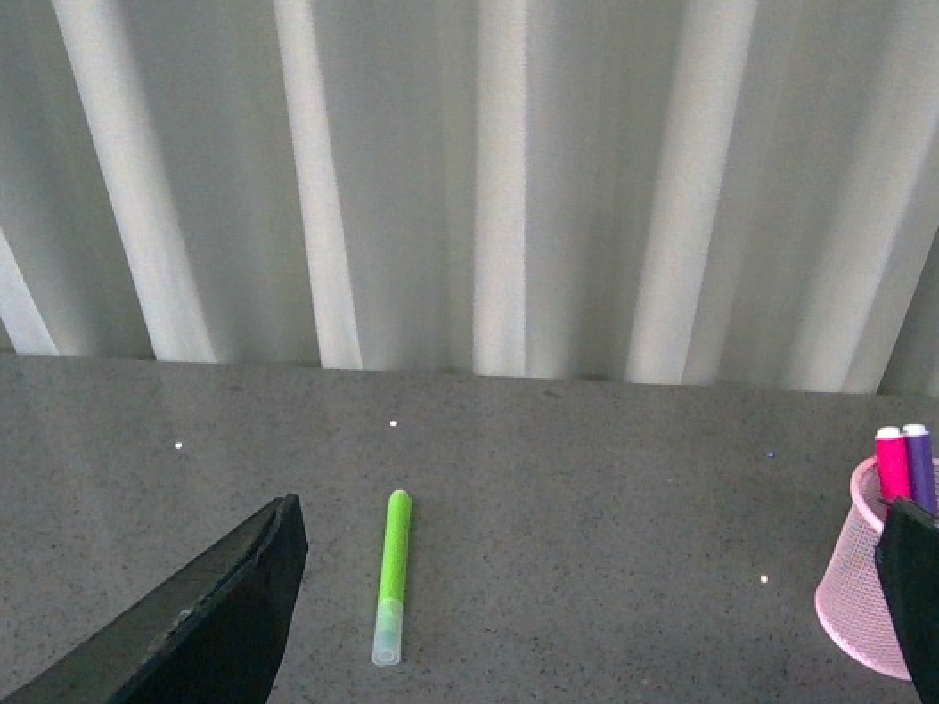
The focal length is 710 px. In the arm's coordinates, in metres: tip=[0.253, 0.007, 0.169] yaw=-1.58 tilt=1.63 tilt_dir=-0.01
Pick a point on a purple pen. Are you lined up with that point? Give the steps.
Purple pen: pixel (918, 439)
Spot straight below the gripper: below the picture
Error right in the picture ~ 0.206 m
Error up in the picture ~ 0.237 m
Picture right, in the arm's axes = (cos(yaw), sin(yaw)) = (cos(-1.58), sin(-1.58)) = (-0.009, -1.000)
Picture up, in the arm's axes = (-sin(yaw), cos(yaw)) = (1.000, -0.009)
Move = error right * picture right + error up * picture up = 0.206 * (-0.009, -1.000) + 0.237 * (1.000, -0.009) = (0.235, -0.208) m
Target = tip + move = (0.253, 0.007) + (0.235, -0.208) = (0.488, -0.201) m
Length of the move = sqrt(0.235**2 + (-0.208)**2) = 0.314 m
Lined up (within 0.02 m)? 0.314 >= 0.02, so no
